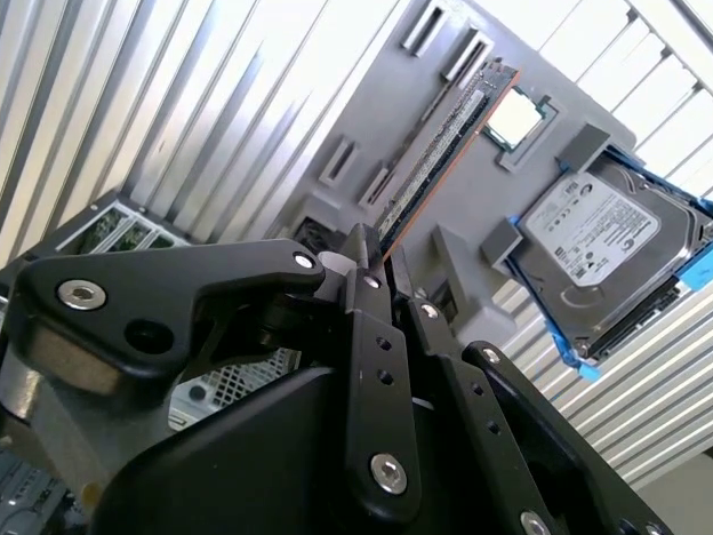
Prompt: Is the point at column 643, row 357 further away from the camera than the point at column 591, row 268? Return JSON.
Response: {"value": true}

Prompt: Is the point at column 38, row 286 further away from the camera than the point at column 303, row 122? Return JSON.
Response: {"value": false}

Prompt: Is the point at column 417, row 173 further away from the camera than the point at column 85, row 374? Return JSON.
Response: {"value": true}

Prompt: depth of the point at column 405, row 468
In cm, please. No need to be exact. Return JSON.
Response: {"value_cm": 6}

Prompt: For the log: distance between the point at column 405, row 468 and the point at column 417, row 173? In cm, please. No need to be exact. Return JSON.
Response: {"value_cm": 10}

